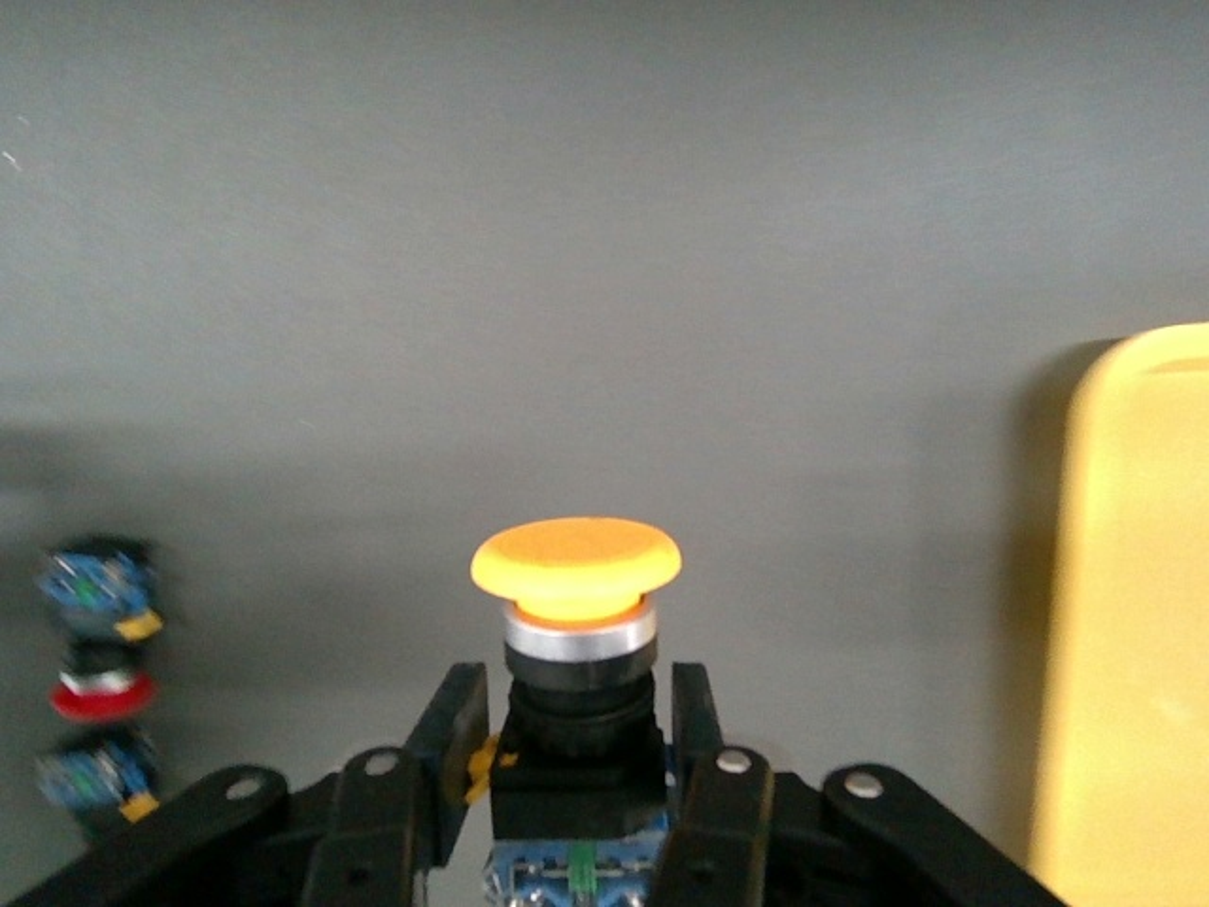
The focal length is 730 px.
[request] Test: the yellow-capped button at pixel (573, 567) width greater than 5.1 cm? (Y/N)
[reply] N
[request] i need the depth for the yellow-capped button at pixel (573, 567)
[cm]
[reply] roughly 13.0 cm
